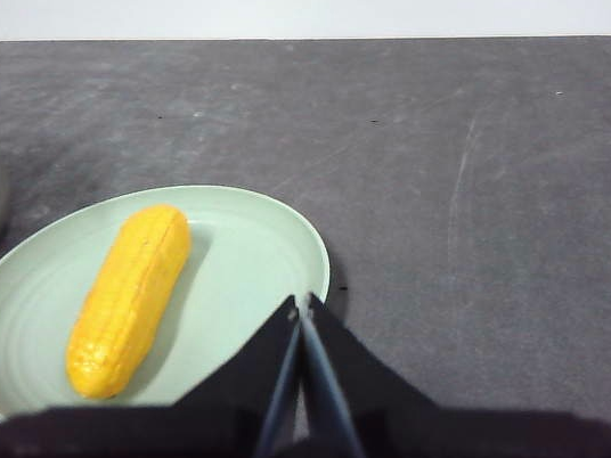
Suppose a robot drags the corn at (114, 332) a little to the left. Relative to the image, is that toward the centre or away from the centre?
Away from the centre.
Sweeping your eyes across from the right edge, would the corn at (114, 332) be seen after or before the midpoint?
After.
